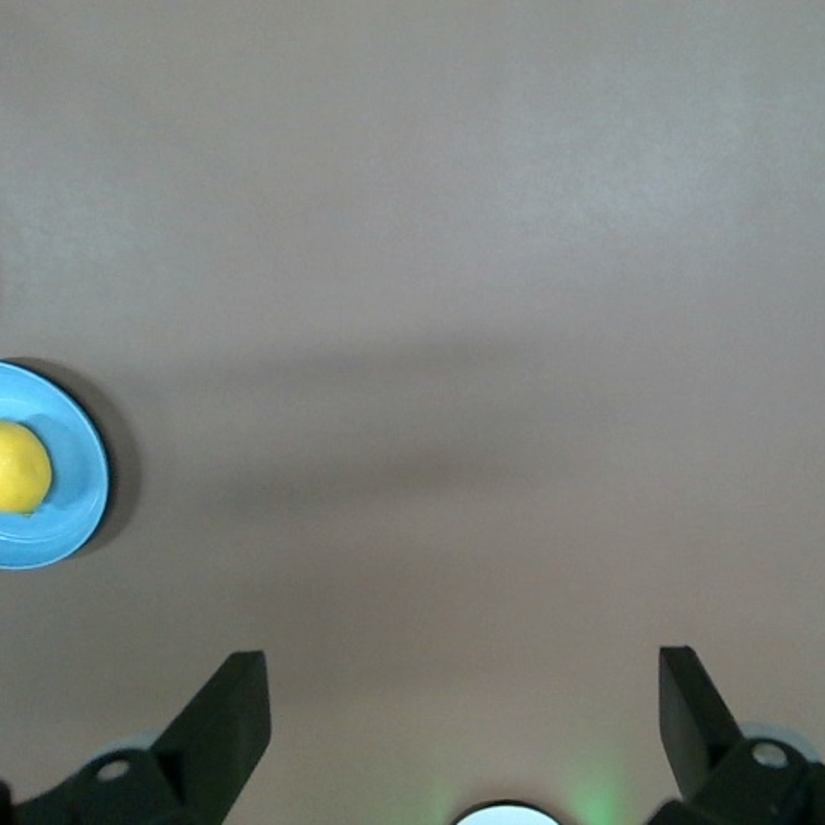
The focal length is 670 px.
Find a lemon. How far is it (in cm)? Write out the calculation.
Pixel: (2, 466)
Edge pixels: (4, 420), (4, 513)
Size in pixels = 513 - 420 = 93 px
Actual size: about 8.1 cm
Depth = focal length * actual size / size in pixels = 670 * 8.1 / 93 = 58.4 cm
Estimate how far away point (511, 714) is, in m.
0.67
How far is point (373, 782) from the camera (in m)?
0.70
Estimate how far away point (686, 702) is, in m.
0.12
